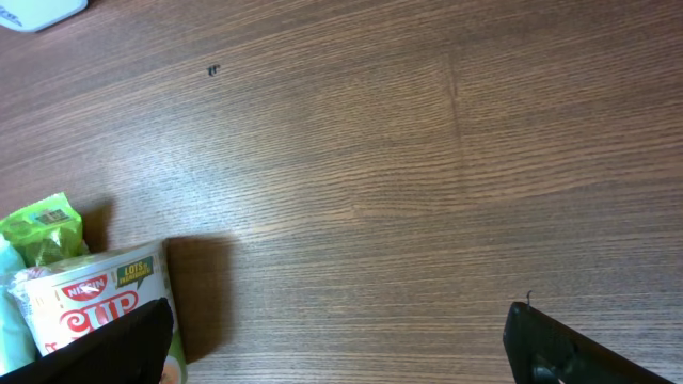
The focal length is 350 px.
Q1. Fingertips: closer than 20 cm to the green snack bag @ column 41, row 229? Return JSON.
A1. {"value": false}

